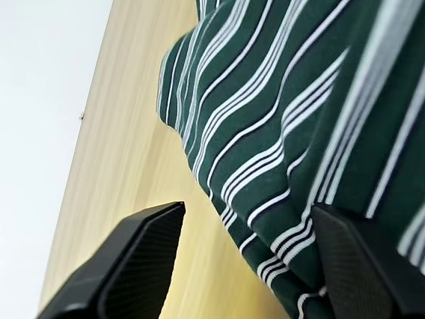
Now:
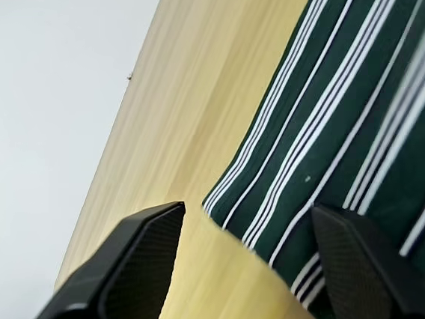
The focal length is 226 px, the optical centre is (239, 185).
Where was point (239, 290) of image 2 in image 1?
[206, 235]
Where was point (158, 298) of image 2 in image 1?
on the gripper
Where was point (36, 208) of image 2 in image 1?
[0, 265]
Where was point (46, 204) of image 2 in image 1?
[11, 259]
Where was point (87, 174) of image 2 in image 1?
[51, 219]
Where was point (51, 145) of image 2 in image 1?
[8, 196]
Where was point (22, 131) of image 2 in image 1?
out of view
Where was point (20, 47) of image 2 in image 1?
out of view
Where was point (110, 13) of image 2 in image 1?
[54, 61]
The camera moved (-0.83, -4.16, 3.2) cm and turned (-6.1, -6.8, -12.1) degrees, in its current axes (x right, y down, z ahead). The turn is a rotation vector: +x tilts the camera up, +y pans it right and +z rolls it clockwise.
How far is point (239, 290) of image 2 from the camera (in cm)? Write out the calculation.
Same point in image 1: (206, 235)
Lens distortion: small
With the camera's turn undone = (206, 235) rotated by (6.1, 6.8, 12.1) degrees = (226, 205)
Parallax in y = 205 - 290 = -85 px
Pixels from centre = 205 - 185 = 20 px
Depth = (focal length * move down - pixels from centre * move ahead) / parallax = (226 * (-4.16) - 20 * 3.2) / (-85) = (-940.16 - 64) / (-85) = -1004.16 / (-85) = 11.8 cm
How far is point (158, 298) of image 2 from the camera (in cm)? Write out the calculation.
Same point in image 1: it moves with the camera, so can't triangulate
Depth ≈ 7.6 cm
